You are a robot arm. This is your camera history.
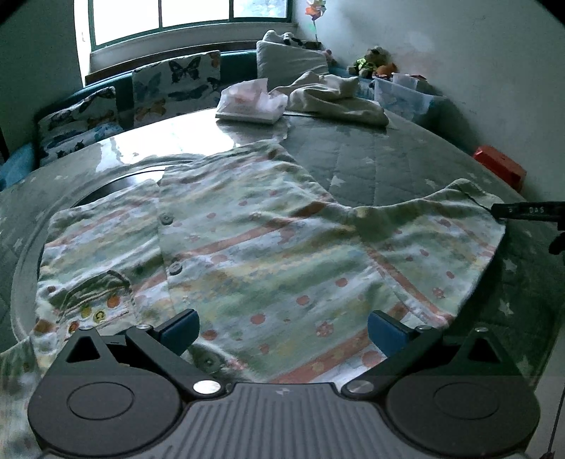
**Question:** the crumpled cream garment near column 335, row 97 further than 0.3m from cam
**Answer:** Yes

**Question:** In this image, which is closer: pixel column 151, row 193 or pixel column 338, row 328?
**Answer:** Pixel column 338, row 328

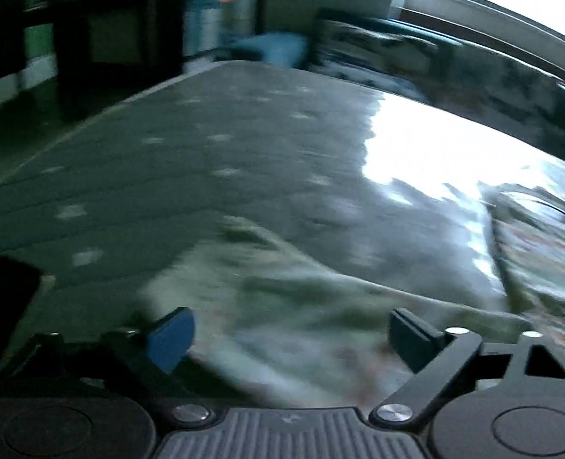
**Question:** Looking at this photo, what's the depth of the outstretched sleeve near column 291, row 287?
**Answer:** ~0.213m

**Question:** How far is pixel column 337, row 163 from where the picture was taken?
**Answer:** ~0.354m

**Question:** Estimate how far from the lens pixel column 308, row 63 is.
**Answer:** ~1.636m

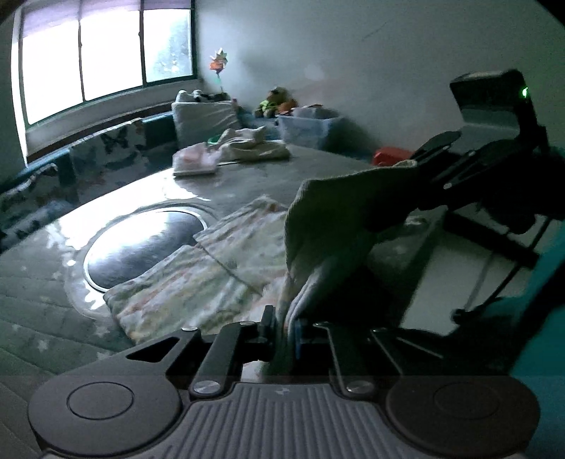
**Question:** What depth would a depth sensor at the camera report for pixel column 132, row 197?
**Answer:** ~0.565m

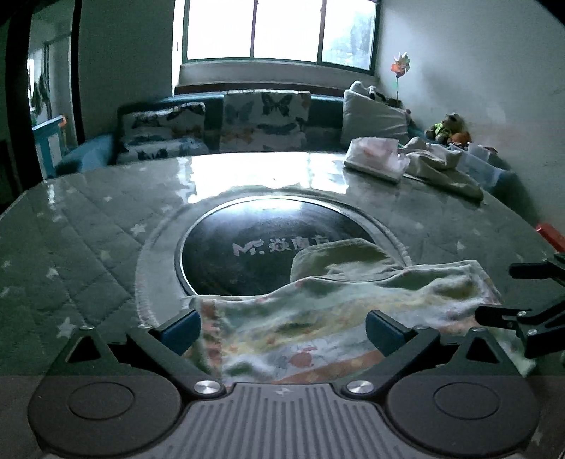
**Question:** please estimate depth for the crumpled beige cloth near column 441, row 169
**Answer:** ~0.530m

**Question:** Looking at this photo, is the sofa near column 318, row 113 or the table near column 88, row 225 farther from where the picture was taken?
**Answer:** The sofa

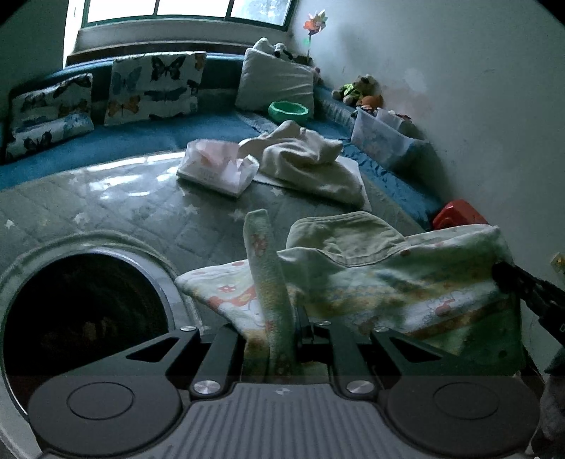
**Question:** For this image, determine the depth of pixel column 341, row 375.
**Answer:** ~0.065m

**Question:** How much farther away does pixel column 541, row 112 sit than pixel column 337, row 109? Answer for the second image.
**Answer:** ~0.918m

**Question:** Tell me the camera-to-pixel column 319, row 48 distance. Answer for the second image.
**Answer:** ~1.654m

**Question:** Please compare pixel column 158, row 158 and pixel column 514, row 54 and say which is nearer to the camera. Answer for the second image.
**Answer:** Pixel column 158, row 158

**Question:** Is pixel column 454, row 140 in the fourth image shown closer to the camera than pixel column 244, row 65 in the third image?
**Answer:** Yes

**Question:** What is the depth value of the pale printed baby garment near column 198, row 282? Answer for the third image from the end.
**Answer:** ~0.307m

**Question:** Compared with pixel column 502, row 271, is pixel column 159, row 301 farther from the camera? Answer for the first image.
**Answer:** No

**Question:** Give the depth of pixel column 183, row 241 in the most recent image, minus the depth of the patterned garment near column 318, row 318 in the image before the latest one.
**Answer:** 0.135m

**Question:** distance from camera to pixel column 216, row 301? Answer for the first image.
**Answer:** ~0.180m

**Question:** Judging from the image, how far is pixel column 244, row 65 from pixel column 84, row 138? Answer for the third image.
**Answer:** ~1.608m

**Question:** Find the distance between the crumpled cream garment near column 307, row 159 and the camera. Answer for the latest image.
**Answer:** ~0.481m

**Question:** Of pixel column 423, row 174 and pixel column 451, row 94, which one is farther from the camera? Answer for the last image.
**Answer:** Pixel column 423, row 174

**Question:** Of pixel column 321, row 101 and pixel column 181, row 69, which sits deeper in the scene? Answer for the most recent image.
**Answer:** Pixel column 321, row 101

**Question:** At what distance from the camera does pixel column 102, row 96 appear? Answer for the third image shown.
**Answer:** ~1.862m

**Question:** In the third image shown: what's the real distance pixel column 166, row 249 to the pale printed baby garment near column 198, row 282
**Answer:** ~0.124m

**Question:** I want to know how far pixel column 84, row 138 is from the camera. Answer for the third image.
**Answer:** ~1.340m

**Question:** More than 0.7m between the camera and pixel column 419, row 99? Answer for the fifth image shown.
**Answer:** Yes

